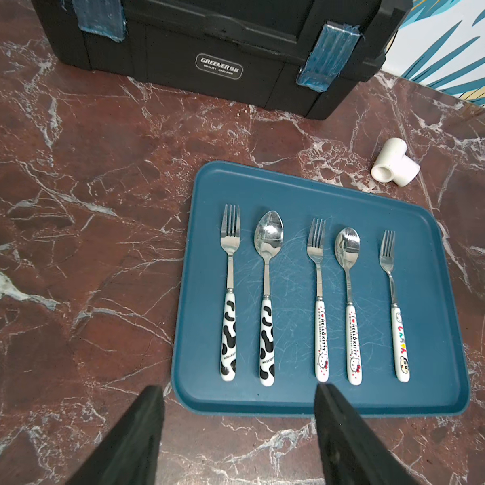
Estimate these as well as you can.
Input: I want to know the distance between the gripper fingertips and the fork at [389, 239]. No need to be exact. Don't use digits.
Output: thirty-seven centimetres
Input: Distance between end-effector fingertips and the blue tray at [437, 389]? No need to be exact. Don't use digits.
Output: thirty-eight centimetres
